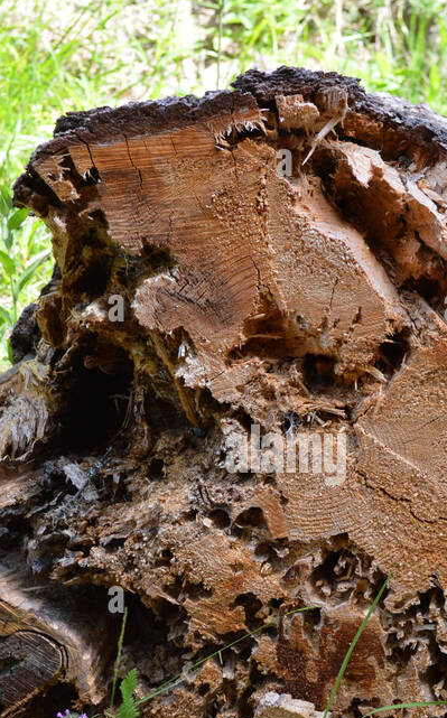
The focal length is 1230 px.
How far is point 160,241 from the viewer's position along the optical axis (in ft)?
7.54

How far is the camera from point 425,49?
20.2 ft

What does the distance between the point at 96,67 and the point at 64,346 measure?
321cm

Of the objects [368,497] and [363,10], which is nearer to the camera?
[368,497]

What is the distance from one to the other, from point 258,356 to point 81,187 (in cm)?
44

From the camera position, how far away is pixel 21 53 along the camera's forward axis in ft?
17.6

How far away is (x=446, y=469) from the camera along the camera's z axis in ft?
7.34

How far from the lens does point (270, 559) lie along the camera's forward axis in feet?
7.46

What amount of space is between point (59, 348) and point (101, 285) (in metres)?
0.18

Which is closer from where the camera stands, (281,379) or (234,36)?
(281,379)

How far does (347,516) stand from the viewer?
2.24 meters

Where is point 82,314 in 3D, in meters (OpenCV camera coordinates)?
(-0.26, -0.08, 2.36)

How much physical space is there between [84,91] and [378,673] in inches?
138

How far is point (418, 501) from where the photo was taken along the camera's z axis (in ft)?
7.35

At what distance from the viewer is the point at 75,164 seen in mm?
2281

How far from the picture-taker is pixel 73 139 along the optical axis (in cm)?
227

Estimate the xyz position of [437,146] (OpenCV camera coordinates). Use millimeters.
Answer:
(401, -395, 2350)

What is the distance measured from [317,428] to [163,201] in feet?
1.63

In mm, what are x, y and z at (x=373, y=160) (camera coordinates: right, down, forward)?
(279, -364, 2331)

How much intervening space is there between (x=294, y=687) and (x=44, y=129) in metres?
3.26
